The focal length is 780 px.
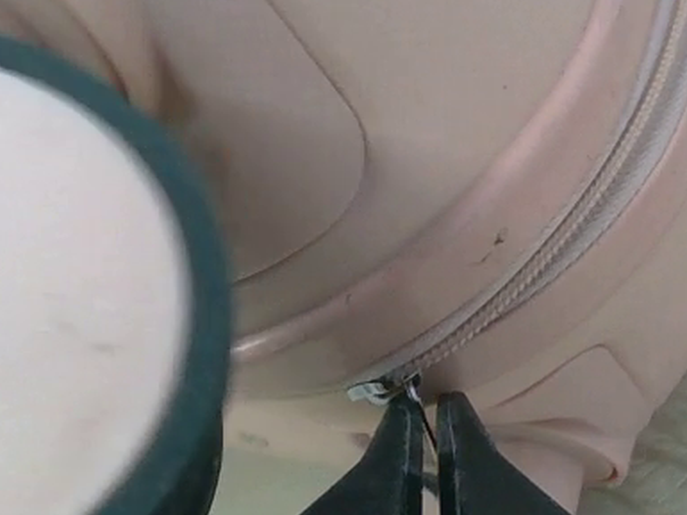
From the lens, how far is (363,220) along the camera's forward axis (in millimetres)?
123

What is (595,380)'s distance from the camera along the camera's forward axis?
0.163 metres

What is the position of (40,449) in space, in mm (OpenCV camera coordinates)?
(-28, 18, 75)

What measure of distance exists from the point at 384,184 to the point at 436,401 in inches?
1.86

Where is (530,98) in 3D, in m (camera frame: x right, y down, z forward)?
(0.030, -0.025, 0.121)

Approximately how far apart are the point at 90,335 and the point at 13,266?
11 mm

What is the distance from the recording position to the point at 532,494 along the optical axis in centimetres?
8.9

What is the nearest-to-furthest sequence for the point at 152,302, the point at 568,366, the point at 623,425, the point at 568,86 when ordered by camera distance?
the point at 152,302 → the point at 568,86 → the point at 568,366 → the point at 623,425

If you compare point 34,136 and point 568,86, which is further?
point 568,86

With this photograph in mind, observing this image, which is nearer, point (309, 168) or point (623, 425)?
point (309, 168)

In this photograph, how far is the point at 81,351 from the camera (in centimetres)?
7.9

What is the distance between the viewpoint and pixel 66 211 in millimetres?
84

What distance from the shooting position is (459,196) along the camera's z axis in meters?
0.123

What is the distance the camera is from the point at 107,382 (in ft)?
0.255

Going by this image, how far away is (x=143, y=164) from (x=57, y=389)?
0.026 m

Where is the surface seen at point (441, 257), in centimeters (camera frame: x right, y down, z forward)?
(1.6, 0.0, 12.6)

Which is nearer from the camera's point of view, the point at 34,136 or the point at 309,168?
the point at 34,136

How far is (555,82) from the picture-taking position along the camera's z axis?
0.396 feet

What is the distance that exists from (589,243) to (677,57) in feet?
0.115

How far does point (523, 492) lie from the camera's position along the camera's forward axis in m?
0.090

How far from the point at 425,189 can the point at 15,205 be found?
0.061 meters

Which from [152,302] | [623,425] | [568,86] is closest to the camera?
[152,302]
